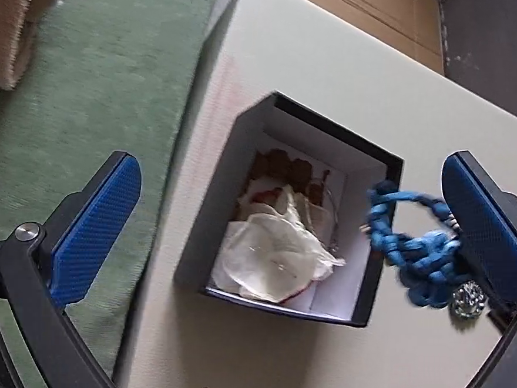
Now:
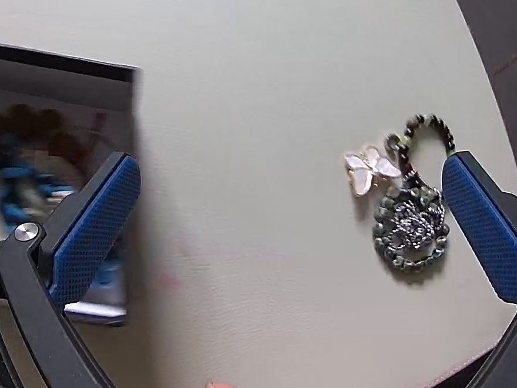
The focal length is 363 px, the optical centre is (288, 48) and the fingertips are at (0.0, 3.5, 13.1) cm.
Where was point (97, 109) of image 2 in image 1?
[326, 167]
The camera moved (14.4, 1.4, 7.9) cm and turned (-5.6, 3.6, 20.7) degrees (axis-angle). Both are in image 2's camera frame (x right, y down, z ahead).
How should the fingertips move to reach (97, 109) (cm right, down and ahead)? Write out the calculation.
In image 1: (326, 167)
Lens distortion: too large to triangulate
Depth by eye ~ 18.2 cm
Right of the camera ~ -10.8 cm
Down from the camera ~ 3.4 cm
From the fingertips = (right, down, depth) - fingertips = (-10.8, 3.4, 18.2) - (0.0, 3.5, 13.1) = (-10.8, -0.1, 5.1) cm
Would the fingertips close on that exact spot? no
